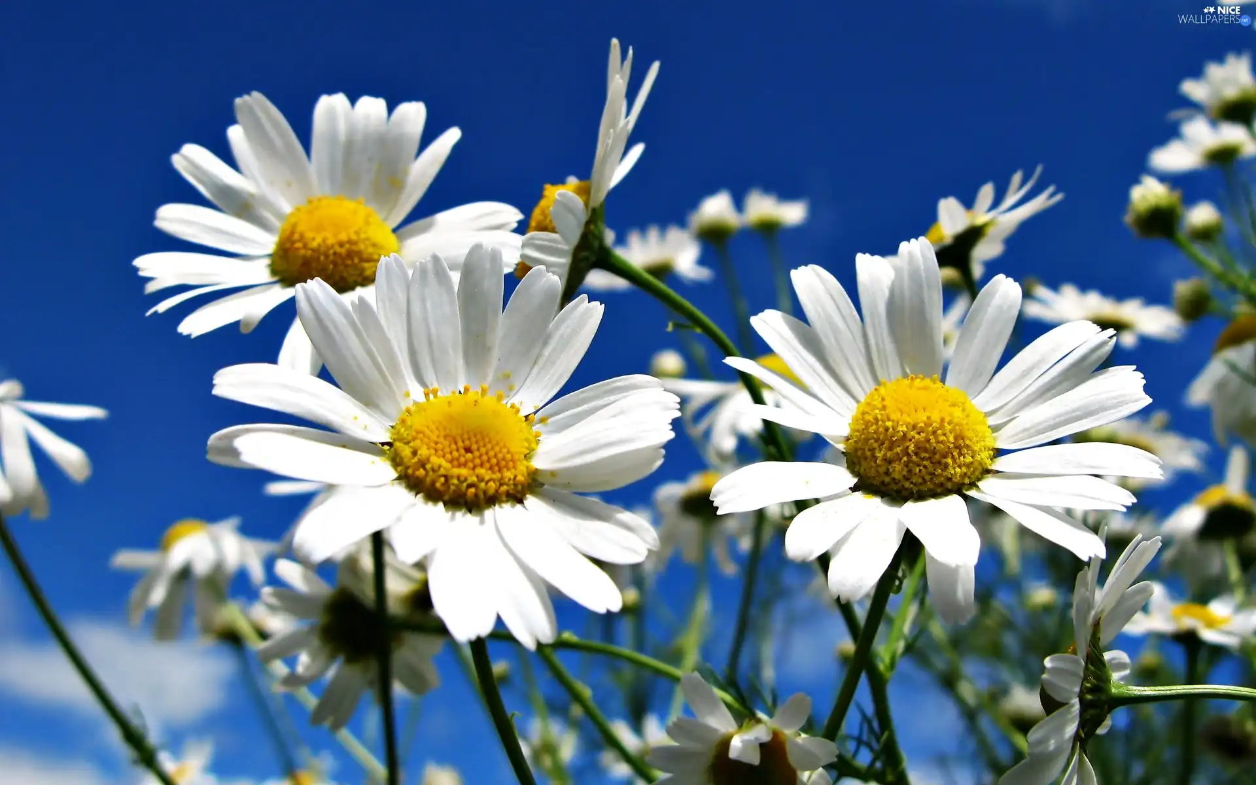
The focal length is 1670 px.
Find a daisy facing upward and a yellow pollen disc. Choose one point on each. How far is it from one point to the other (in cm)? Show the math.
Daisy facing upward: at (461, 439), depth ≈ 14.0 cm
Yellow pollen disc: at (917, 439), depth ≈ 14.2 cm
Difference in the image plane ≈ 3.9 cm
Depth difference = 14.2 - 14.0 = 0.2 cm
Distance = sqrt(difference in the image plane^2 + depth difference^2) = sqrt(3.9^2 + 0.2^2) = 3.9 cm
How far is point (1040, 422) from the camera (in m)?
0.147
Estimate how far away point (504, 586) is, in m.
0.129
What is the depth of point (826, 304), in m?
0.150
